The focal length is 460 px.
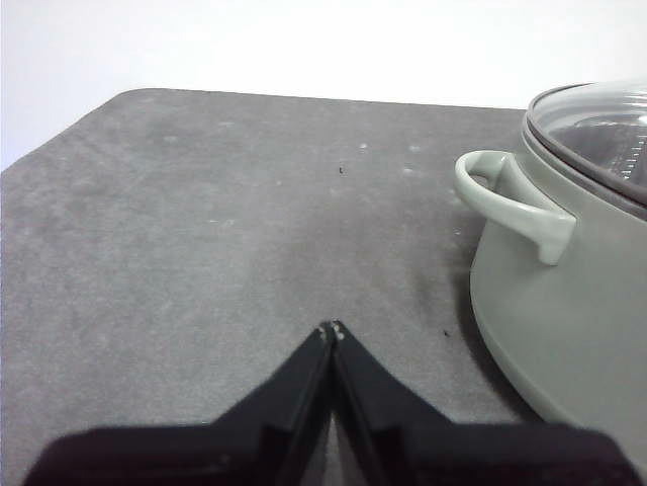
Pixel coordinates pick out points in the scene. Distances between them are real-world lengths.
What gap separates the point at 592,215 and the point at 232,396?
0.20 m

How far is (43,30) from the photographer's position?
0.71m

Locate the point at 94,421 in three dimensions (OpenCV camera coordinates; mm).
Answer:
(-122, 92, 238)

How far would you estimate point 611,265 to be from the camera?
0.584 ft

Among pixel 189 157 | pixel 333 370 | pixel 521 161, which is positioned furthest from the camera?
pixel 189 157

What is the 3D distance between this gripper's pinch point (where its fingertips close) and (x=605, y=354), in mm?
126

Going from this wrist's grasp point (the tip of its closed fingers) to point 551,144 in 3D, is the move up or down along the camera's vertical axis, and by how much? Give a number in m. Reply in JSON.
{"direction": "up", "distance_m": 0.072}

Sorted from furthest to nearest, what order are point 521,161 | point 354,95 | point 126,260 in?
point 354,95
point 126,260
point 521,161

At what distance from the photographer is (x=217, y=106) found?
0.68 metres

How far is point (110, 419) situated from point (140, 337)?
5.8 cm

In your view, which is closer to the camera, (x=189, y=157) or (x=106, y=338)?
(x=106, y=338)

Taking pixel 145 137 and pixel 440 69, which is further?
pixel 440 69

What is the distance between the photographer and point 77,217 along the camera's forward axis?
403 mm

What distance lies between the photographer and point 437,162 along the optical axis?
0.54m

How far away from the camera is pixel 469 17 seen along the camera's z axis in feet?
2.23

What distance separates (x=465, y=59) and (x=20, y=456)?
0.72 m

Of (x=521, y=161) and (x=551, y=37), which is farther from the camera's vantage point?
(x=551, y=37)

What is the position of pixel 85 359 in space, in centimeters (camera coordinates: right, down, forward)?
(-14.4, 6.8, 27.1)

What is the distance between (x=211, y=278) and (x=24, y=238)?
16.4 centimetres

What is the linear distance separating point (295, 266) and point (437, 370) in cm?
13.5

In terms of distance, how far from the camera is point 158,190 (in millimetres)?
450

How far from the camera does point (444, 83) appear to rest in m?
0.73

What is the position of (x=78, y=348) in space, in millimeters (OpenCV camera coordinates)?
(-152, 63, 278)

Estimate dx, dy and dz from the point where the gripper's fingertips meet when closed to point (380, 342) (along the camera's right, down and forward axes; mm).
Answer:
(32, 37, 162)

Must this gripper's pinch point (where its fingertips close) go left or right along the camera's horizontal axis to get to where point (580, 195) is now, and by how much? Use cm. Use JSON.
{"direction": "right", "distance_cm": 10.2}

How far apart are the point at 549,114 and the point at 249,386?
23.9 cm

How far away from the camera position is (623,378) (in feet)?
0.60
